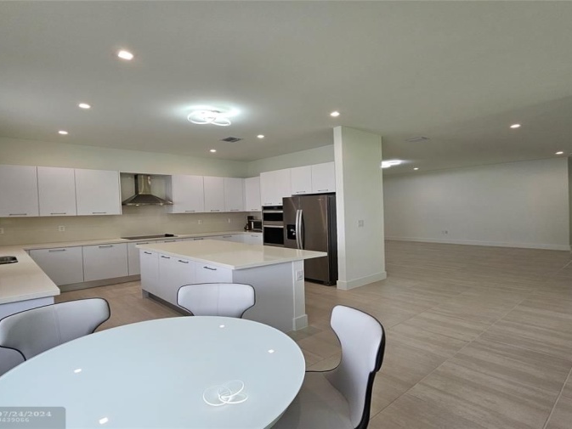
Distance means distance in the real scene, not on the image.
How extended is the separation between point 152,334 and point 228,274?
141 centimetres

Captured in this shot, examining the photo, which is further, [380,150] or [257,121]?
[380,150]

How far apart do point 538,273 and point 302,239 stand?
173 inches

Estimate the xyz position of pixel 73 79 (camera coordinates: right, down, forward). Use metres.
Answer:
(-1.91, -1.21, 2.70)

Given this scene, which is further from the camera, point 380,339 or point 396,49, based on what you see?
point 396,49

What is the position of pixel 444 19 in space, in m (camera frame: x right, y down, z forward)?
(1.04, -1.29, 2.04)

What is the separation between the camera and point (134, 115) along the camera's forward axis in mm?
3778

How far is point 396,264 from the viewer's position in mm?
6979

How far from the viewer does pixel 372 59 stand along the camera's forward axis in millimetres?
2568

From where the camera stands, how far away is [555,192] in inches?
330

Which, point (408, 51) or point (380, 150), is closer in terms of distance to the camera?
point (408, 51)

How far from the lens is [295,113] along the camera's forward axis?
3.93m

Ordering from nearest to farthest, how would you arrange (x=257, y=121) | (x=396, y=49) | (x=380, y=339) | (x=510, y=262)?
1. (x=380, y=339)
2. (x=396, y=49)
3. (x=257, y=121)
4. (x=510, y=262)

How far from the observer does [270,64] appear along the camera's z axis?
8.49 ft

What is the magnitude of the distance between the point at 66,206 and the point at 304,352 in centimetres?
472

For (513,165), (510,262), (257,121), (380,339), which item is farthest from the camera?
(513,165)

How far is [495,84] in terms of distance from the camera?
126 inches

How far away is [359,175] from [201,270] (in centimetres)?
303

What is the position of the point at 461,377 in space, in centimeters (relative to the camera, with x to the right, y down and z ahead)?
(133, 124, 235)

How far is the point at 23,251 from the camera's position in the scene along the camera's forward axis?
3.95m

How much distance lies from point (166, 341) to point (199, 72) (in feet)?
7.37

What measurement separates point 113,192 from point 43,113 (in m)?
2.10

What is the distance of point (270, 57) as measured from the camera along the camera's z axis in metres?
2.46
